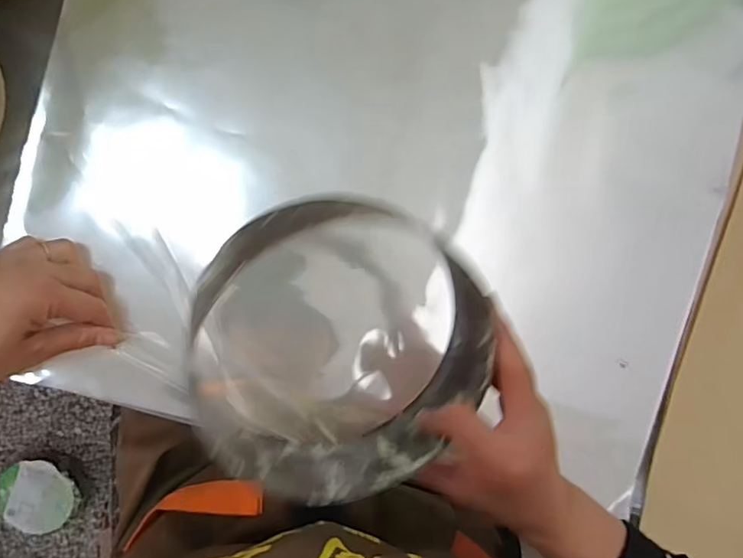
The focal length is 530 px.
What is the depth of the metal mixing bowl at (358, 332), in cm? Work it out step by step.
Opposite edges: (339, 196), (339, 504)
True size ~ 19.3 cm
Size in the image = 504 - 196 = 308 px
Depth = focal length * true size / size in the image = 530 * 19.3 / 308 = 33.2 cm
